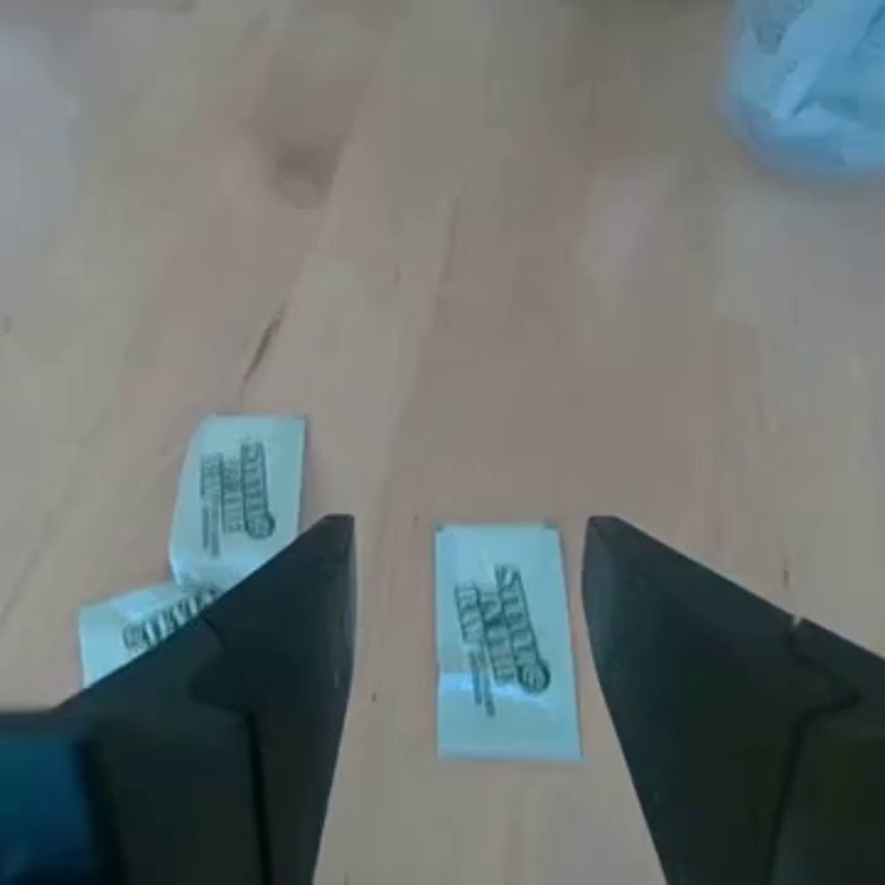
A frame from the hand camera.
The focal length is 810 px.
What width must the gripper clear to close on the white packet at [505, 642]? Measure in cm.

Looks like 3.4 cm.

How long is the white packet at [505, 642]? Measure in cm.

6.2 cm or so.

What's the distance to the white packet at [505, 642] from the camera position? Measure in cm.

20.8 cm.

